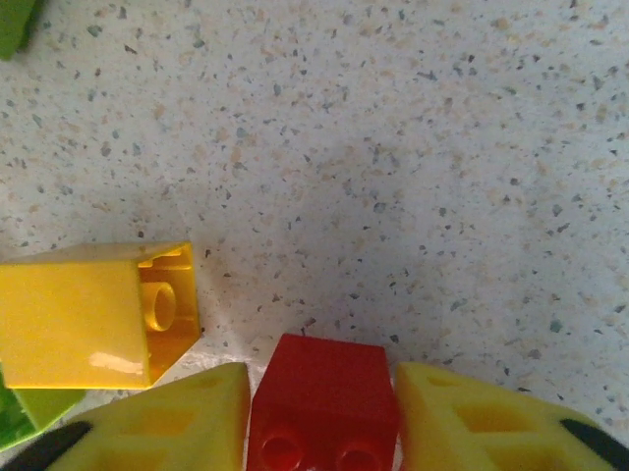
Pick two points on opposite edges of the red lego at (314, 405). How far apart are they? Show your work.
Real size ≈ 3.1 cm
Opposite edges: (253, 401), (398, 412)
Size in pixels = √((398 - 253)² + (412 - 401)²) = 145 px
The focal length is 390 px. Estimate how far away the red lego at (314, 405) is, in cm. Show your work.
Depth = focal length × real size / size in pixels = 390 × 3.1 / 145 = 8.3 cm
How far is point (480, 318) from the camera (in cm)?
11.3
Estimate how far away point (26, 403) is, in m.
0.10
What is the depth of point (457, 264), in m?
0.11
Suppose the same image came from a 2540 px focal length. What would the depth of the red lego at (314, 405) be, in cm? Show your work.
Depth = focal length × real size / size in pixels = 2540 × 3.1 / 145 = 54.3 cm
